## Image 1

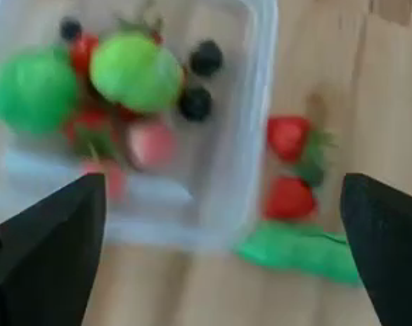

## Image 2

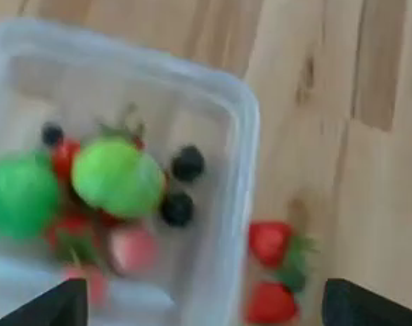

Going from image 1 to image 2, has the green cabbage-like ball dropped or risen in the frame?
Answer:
dropped
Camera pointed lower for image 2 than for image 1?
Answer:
no
